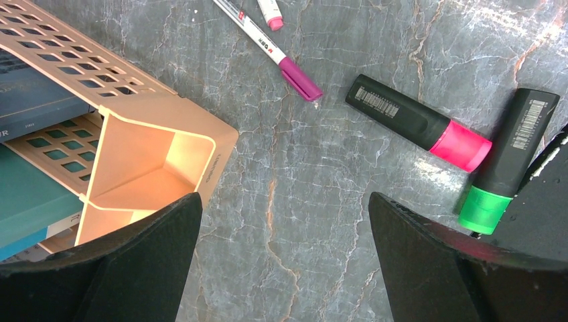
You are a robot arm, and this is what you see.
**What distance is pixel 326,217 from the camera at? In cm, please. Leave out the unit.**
26.8

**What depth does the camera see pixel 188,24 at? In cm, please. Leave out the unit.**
25.4

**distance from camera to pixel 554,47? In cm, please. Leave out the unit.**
18.5

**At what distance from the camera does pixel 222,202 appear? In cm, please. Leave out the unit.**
29.8

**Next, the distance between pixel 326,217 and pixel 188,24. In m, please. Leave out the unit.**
0.213

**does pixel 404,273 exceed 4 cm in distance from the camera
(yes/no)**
yes

